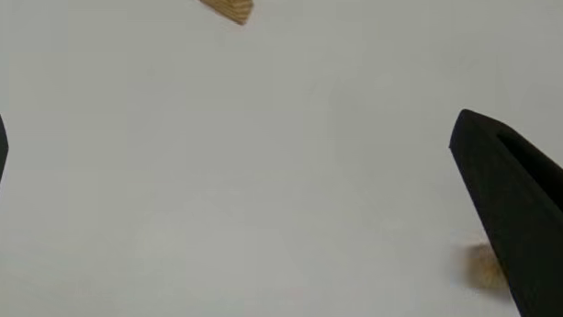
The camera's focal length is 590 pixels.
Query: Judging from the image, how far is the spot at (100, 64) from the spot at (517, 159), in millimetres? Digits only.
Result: 366
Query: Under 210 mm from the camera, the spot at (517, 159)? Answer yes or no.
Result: Yes
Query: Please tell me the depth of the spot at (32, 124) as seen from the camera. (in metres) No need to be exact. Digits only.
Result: 0.39
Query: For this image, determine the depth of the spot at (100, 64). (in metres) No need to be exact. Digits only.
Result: 0.43
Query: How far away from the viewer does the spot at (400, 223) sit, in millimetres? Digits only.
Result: 502
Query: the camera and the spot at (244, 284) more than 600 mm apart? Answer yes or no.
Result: No
